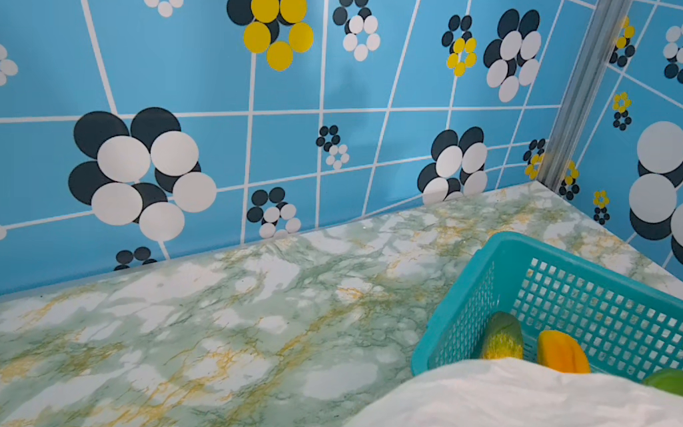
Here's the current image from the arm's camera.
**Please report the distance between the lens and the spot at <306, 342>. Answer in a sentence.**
From the viewpoint of this photo, the spot at <306, 342> is 50.0 centimetres away.

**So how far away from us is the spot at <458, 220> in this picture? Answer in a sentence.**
The z-distance from the camera to the spot at <458, 220> is 72.7 centimetres.

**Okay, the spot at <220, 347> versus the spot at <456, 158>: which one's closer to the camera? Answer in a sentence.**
Comparing the spot at <220, 347> and the spot at <456, 158>, the smaller distance from the camera belongs to the spot at <220, 347>.

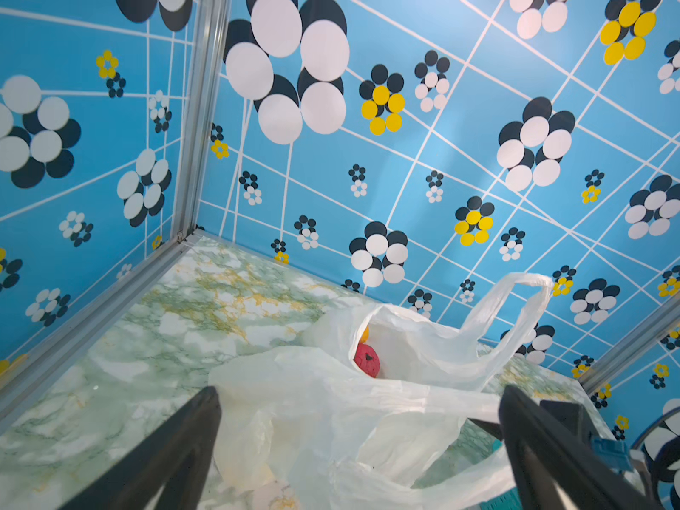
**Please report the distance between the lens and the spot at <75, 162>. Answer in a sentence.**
From the viewpoint of this photo, the spot at <75, 162> is 38.5 centimetres away.

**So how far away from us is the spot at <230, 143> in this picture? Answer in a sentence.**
The z-distance from the camera to the spot at <230, 143> is 61.7 centimetres.

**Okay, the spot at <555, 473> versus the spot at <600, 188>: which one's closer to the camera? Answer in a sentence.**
Comparing the spot at <555, 473> and the spot at <600, 188>, the smaller distance from the camera belongs to the spot at <555, 473>.

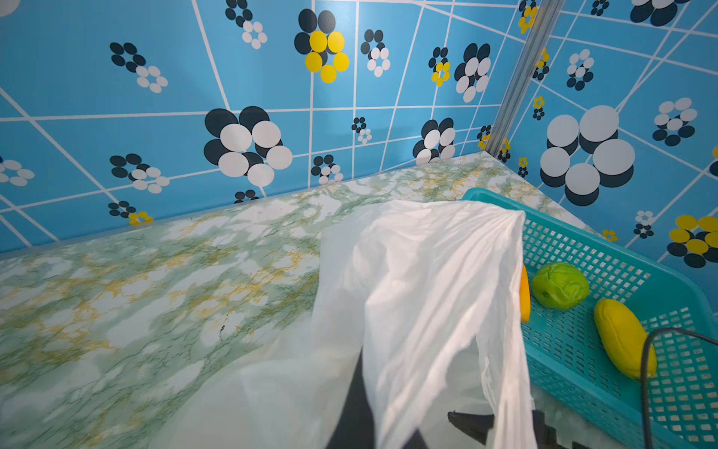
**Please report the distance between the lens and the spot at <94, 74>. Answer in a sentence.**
From the viewpoint of this photo, the spot at <94, 74> is 36.3 centimetres away.

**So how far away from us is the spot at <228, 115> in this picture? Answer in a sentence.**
The z-distance from the camera to the spot at <228, 115> is 46.9 centimetres.

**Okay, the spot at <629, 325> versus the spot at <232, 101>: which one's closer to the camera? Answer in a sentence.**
Comparing the spot at <629, 325> and the spot at <232, 101>, the smaller distance from the camera belongs to the spot at <629, 325>.

